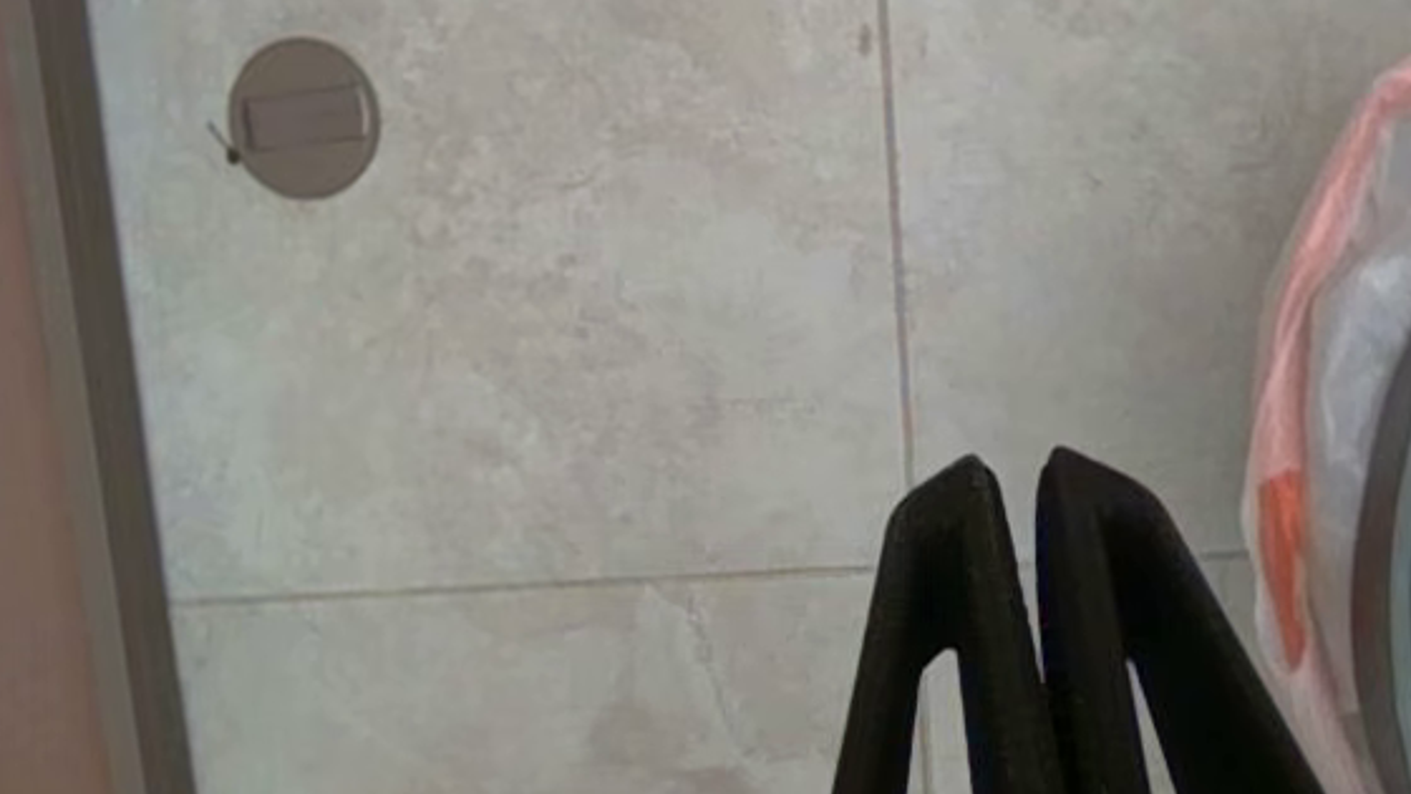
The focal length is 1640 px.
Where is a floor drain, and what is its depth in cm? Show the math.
Location: (298, 104)
Opposite edges: (234, 83), (374, 153)
Span in the image = √((374 - 234)² + (153 - 83)²) = 157 px
Actual span ≈ 6.1 cm
Distance from the camera = focal length × actual span / span in the image = 1640 × 6.1 / 157 = 63.7 cm
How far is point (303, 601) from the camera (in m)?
0.656
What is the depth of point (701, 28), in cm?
60.7
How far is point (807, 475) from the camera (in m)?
0.625
